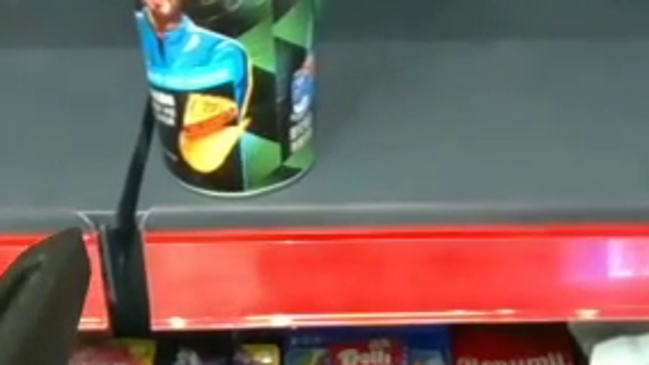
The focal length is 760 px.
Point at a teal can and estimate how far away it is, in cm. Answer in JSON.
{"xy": [223, 17], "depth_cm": 25.8}
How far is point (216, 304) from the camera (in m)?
0.307
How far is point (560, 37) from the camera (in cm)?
40.8
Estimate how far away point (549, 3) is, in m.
0.436
